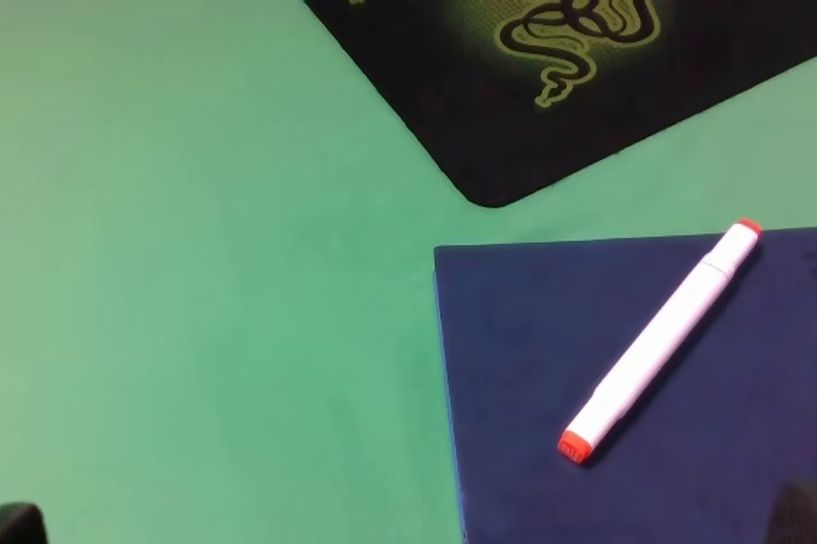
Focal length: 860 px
What gripper opening do I need for the pen, in cm? Answer in JSON. Answer: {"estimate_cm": 1.6}
I want to know how far the pen is from the camera. Measure in cm. Answer in JSON. Answer: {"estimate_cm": 39.9}
